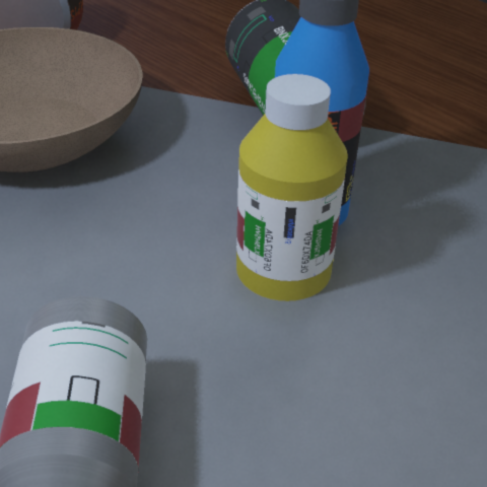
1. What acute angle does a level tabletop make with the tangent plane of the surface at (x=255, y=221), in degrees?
90°
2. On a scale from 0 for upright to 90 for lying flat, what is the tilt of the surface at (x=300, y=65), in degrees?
24°
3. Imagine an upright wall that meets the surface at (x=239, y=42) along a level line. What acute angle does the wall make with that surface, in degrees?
24°
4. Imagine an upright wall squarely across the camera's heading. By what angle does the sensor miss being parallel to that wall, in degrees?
40°
